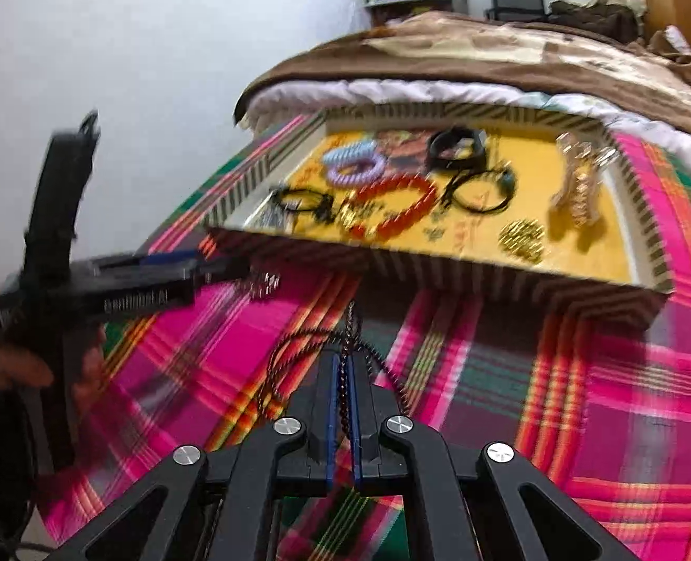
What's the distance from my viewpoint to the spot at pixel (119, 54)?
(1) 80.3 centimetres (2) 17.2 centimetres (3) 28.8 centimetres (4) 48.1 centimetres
(1)
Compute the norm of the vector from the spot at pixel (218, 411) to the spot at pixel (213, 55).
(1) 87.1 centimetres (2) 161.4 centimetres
(2)
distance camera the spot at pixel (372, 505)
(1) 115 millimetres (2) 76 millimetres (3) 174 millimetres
(1)
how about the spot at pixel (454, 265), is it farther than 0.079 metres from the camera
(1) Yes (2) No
(1)
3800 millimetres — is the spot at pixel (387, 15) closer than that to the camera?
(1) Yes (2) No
(1)
